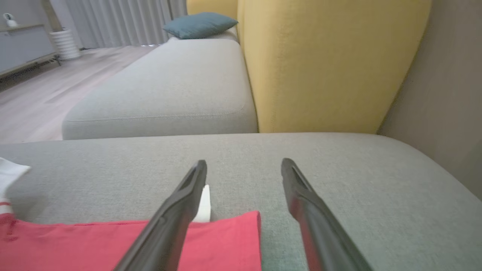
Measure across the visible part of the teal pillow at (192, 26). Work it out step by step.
Physical span ≈ 50.2 cm
Edge pixels: (168, 32), (232, 19)
Span in pixels = √((232 − 168)² + (32 − 19)²) = 65 px
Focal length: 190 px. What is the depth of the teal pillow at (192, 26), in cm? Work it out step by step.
Depth = focal length × physical span ÷ span in pixels = 190 × 50.2 ÷ 65 = 146.7 cm
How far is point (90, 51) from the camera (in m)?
2.968
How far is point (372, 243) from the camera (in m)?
0.181
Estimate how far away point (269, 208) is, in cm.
21.2
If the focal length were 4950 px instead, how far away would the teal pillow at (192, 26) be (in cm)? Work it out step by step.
Depth = focal length × physical span ÷ span in pixels = 4950 × 50.2 ÷ 65 = 3822.9 cm
